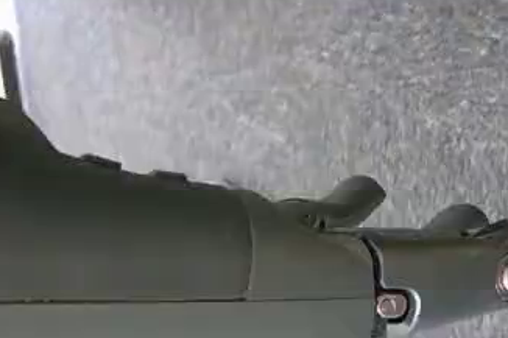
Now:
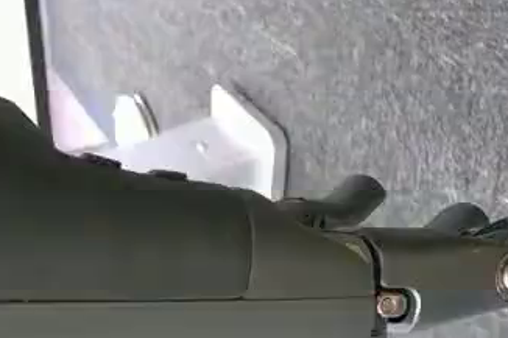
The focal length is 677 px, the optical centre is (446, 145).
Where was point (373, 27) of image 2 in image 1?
[357, 101]
